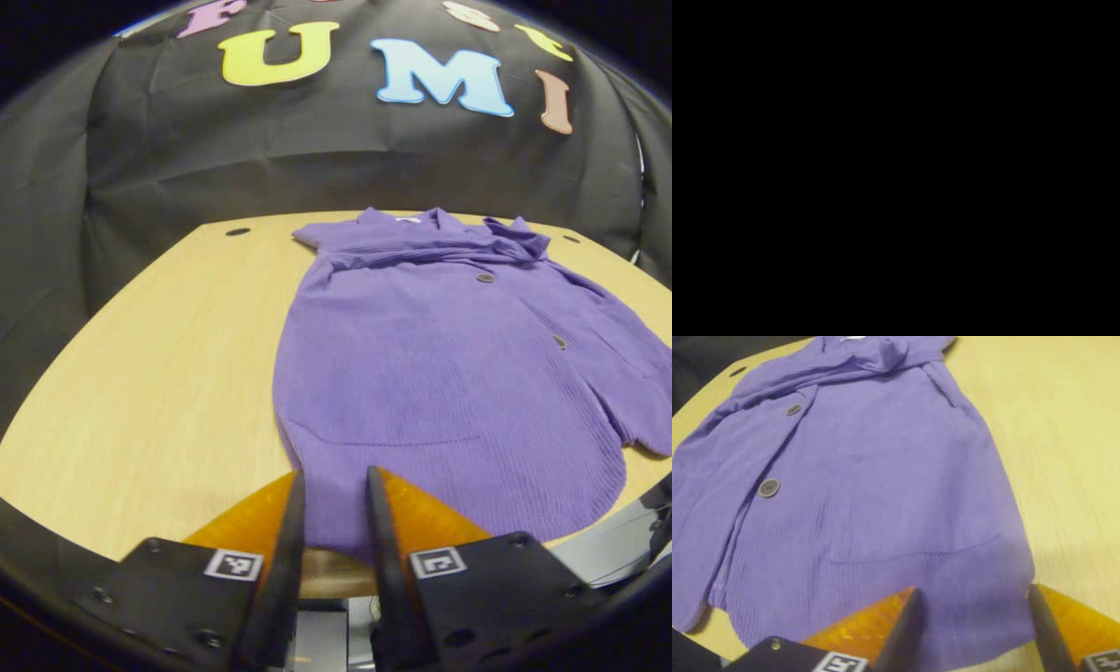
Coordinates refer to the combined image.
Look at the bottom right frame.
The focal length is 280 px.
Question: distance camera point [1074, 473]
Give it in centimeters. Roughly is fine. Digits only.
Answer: 18

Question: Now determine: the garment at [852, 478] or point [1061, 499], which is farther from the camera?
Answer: garment at [852, 478]

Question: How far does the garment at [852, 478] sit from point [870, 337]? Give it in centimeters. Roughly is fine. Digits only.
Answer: 43

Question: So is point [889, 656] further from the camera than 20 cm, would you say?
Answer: no

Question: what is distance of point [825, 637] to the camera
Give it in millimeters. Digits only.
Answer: 101

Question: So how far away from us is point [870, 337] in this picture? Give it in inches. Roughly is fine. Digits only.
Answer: 18

